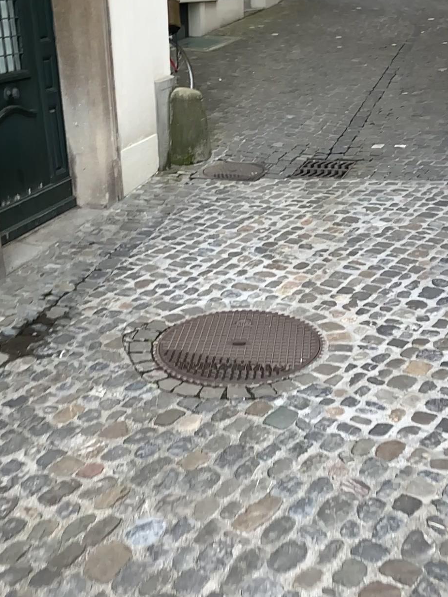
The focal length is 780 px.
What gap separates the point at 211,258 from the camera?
430cm

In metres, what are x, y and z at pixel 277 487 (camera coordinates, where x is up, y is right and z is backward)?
(-0.58, 0.17, -2.36)

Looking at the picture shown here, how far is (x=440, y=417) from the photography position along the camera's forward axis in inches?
106

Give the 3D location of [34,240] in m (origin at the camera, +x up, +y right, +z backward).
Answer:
(0.34, -1.12, -4.66)

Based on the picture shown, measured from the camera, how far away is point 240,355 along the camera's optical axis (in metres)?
3.20

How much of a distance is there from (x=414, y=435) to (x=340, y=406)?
0.31 m

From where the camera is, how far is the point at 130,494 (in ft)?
7.74

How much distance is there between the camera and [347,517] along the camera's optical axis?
221 cm

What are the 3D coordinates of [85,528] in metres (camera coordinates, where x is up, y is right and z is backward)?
(-0.66, -0.40, -2.21)

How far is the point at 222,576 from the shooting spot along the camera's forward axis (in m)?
2.00

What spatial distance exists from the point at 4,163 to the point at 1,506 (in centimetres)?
274

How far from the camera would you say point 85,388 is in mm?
3011

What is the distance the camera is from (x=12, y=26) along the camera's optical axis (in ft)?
14.9

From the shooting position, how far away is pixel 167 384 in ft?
9.91

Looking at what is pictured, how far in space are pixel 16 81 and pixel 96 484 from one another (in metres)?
2.99

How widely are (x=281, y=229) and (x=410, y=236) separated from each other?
2.48 feet
